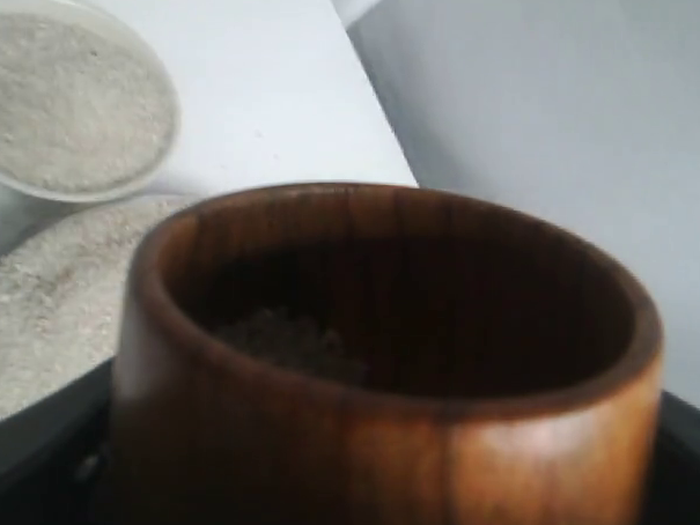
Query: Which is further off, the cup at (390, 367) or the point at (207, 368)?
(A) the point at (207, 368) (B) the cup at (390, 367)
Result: (B) the cup at (390, 367)
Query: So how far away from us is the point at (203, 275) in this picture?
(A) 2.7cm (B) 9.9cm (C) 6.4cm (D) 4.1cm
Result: (B) 9.9cm
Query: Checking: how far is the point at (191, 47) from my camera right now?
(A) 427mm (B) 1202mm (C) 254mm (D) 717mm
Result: (A) 427mm
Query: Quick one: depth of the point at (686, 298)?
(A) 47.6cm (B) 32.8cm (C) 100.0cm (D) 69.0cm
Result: (A) 47.6cm
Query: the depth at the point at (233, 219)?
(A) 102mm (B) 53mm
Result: (A) 102mm
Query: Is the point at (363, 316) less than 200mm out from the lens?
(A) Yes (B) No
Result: (A) Yes
